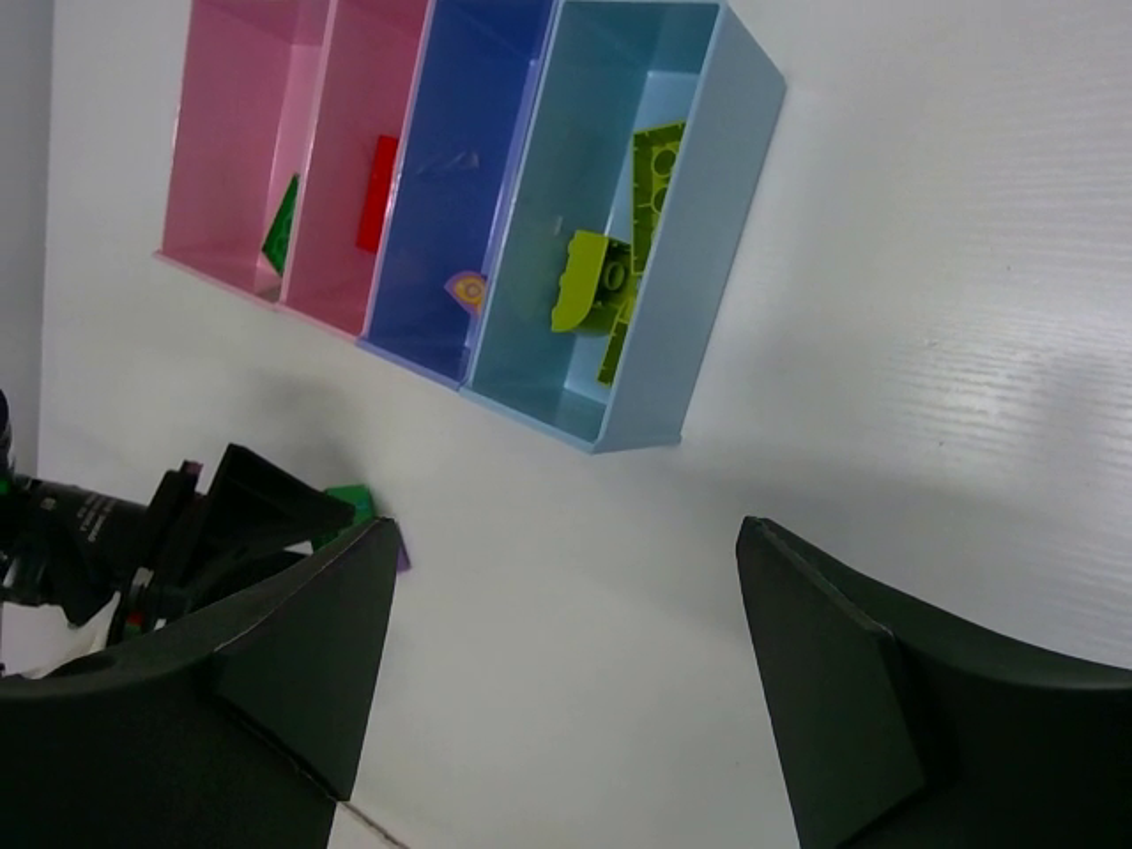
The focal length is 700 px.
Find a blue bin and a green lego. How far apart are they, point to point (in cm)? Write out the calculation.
Blue bin: pixel (630, 66), depth ~ 31.3 cm
Green lego: pixel (595, 283), depth ~ 30.9 cm
Offset across the image ~ 10.1 cm
Depth offset = 31.3 - 30.9 = 0.4 cm
Straight-line distance = sqrt(offset across the image**2 + depth offset**2) = sqrt(10.1**2 + 0.4**2) = 10.1 cm
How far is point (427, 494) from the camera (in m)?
0.422
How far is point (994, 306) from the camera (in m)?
0.252
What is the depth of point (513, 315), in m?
0.310
